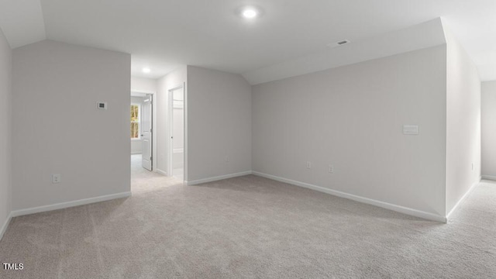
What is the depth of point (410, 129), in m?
3.285
